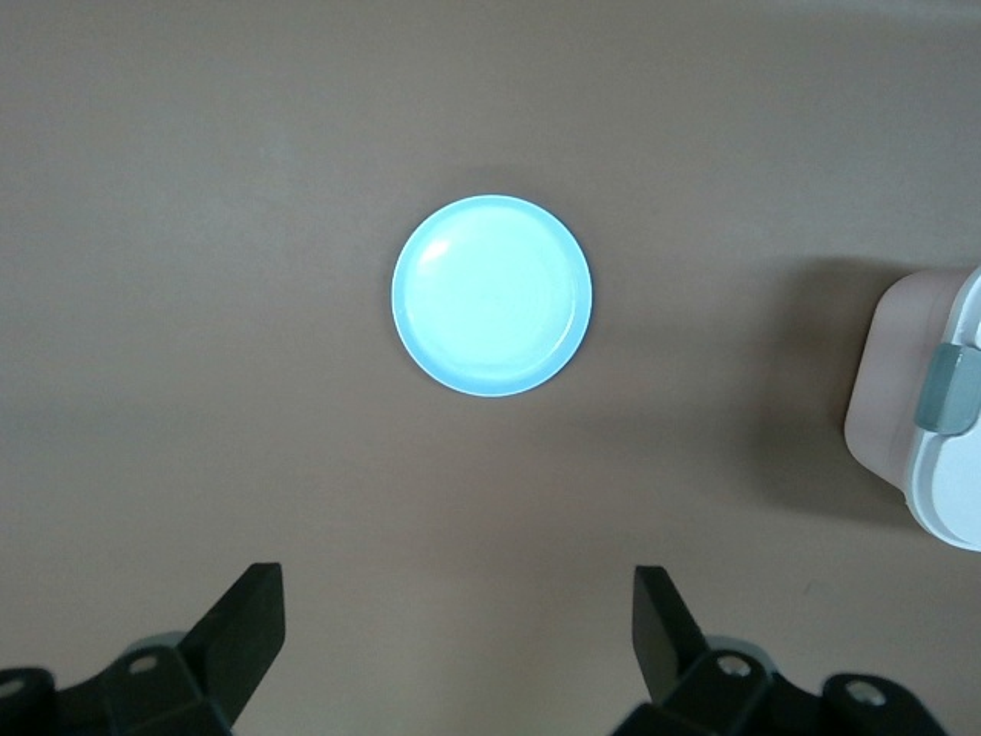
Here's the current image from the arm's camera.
From the wrist cam's point of view, where is the light blue plate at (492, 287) relative to the gripper's aim, horizontally and vertically in inches? Use a full sentence.

Pointing the fingers straight at the light blue plate calls for a shift of 0.3 in right and 4.3 in up.

Would you say the white lid at (944, 459) is left or right of the gripper? Use a full sentence.

The lateral correction needed for the white lid at (944, 459) is to the right.

Distance from the jaw tips to the white lid at (944, 459) along the approach axis in inches? Use a full sentence.

The fingertips would come level with the white lid at (944, 459) after a forward move of 10.6 in.

Give the along-axis distance from the fingertip plane to the light blue plate. [inches] Use a full sentence.

Looking down the gripper's axis, the fingertips are behind the light blue plate by 16.1 in.

